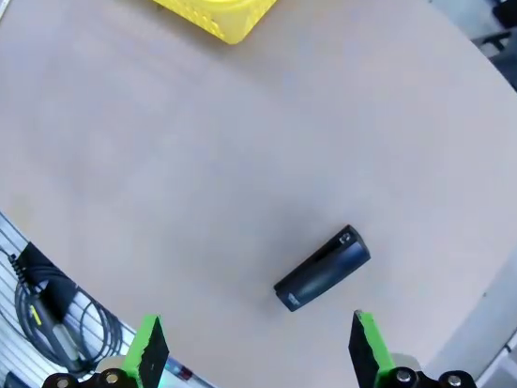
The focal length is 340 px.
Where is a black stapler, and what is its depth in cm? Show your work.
Pixel: (321, 268)
Edges: (282, 303), (361, 239)
Span in pixels = sqrt((361 - 282)^2 + (303 - 239)^2) = 102 px
Actual span ≈ 11.3 cm
Depth = focal length * actual span / span in pixels = 340 * 11.3 / 102 = 37.7 cm
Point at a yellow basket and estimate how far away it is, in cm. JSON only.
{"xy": [206, 0], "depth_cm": 18.5}
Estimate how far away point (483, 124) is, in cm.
37.9
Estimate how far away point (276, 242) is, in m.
0.40
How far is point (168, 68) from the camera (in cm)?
37.4
